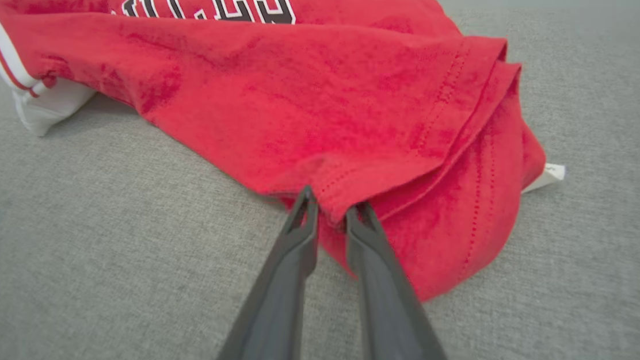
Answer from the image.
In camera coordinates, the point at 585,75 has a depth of 18.0 cm.
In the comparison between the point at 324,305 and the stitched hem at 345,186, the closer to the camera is the stitched hem at 345,186.
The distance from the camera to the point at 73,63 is 17.6 cm.
